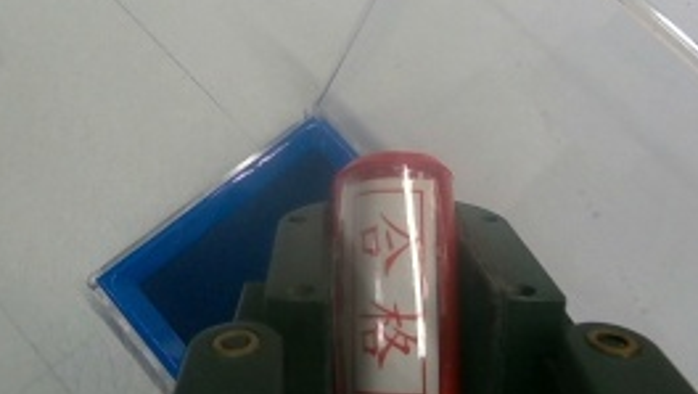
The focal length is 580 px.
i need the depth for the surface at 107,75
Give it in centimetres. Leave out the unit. 19.7
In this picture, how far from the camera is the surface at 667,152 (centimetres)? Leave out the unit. 21.0
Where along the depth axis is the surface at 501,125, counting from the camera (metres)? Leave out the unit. 0.207
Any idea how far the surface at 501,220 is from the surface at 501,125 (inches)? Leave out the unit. 4.6
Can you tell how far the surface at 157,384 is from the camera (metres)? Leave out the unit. 0.164
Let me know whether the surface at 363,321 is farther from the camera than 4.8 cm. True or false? True.
